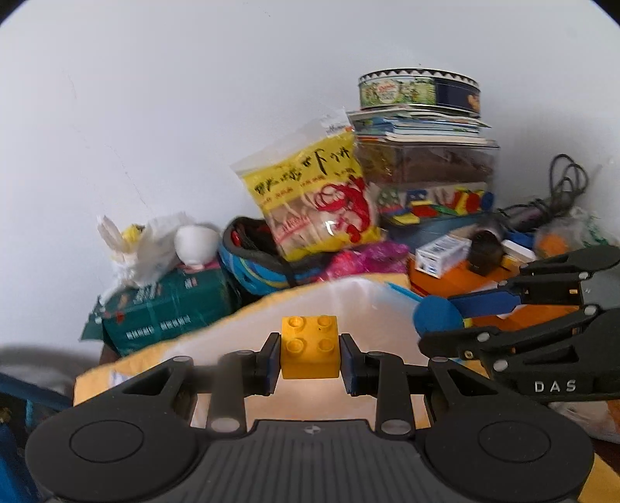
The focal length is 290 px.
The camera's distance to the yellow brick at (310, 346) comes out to 137mm.
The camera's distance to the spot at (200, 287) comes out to 494mm.
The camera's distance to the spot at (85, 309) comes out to 572mm.
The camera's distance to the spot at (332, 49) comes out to 519mm.
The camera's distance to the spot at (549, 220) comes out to 377mm.
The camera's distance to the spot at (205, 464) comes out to 48mm.
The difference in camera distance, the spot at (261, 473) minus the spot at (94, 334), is -386mm.
